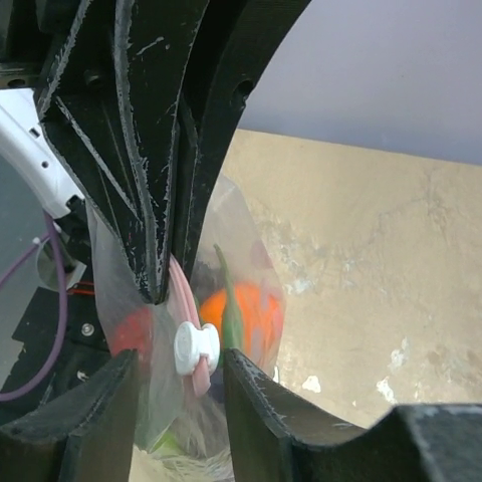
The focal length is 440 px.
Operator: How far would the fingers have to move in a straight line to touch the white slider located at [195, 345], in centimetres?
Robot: 2.2
